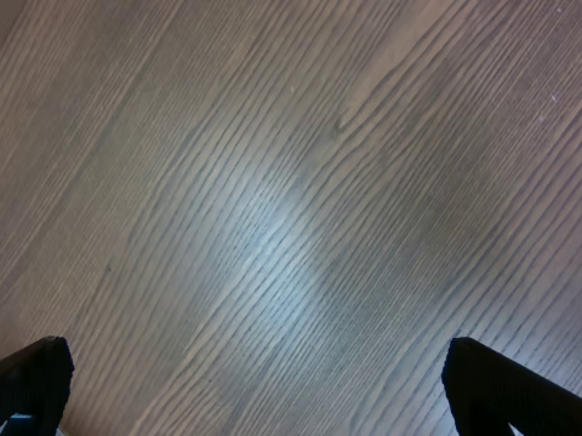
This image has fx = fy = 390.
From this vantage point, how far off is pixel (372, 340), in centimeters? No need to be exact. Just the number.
37
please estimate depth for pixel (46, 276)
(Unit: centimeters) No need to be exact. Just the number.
41
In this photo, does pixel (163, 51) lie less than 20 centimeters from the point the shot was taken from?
no
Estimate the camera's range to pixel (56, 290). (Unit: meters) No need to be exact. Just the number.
0.41
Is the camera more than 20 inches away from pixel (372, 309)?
no
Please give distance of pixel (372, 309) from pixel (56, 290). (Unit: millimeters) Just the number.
333
